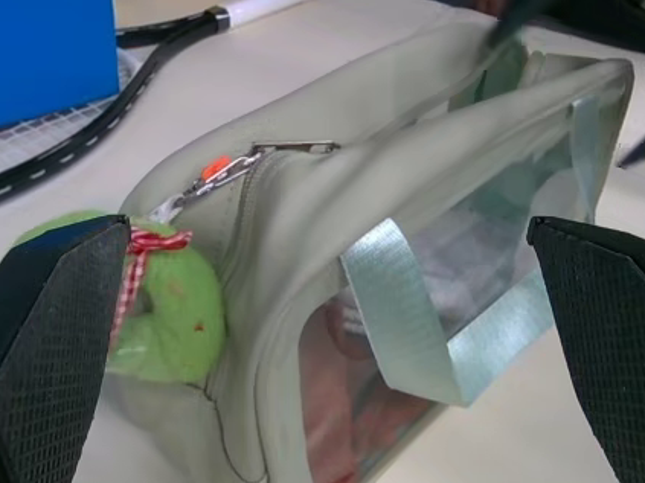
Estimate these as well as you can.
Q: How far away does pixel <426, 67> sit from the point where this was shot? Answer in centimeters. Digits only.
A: 26.6
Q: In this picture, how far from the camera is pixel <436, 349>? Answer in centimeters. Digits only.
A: 20.5
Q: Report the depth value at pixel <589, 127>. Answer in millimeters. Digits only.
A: 246
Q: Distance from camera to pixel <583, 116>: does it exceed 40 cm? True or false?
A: false
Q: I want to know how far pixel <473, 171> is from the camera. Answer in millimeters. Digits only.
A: 206
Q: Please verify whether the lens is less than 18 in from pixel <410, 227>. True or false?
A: true
